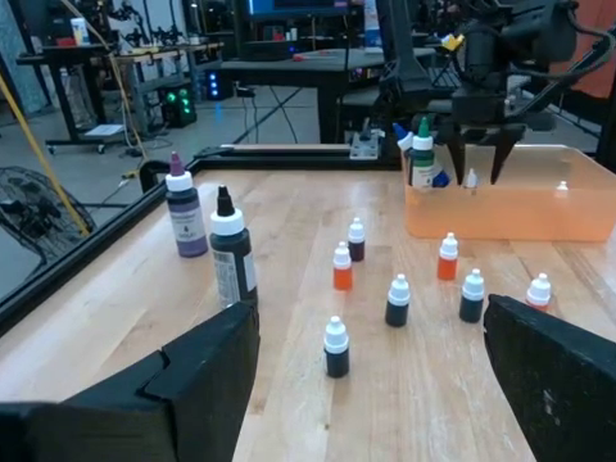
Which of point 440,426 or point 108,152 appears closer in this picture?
point 440,426

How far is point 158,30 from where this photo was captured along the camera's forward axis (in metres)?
4.185

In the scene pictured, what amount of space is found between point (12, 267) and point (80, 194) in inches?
37.14

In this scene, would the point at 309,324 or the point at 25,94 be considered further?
the point at 25,94

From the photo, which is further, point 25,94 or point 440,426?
point 25,94

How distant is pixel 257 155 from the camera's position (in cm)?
79.9

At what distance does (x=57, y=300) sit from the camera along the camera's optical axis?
1.403ft

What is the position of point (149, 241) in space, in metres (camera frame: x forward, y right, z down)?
(0.539, -0.201, 0.014)

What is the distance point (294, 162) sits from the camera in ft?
2.480

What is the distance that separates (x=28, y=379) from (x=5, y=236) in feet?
8.444

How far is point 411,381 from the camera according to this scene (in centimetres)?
30.3

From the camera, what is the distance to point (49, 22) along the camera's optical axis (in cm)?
371.4

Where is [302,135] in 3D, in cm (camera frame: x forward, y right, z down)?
(311.7, -3.9, -71.2)

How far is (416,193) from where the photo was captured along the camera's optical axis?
47.6cm

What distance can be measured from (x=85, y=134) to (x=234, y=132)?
1312mm

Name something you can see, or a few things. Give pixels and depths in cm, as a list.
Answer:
- purple-topped bottle (184, 211): 47.0 cm
- dark white-capped bottle (231, 254): 36.3 cm

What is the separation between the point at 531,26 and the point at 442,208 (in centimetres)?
21.6

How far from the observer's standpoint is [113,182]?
3113 mm
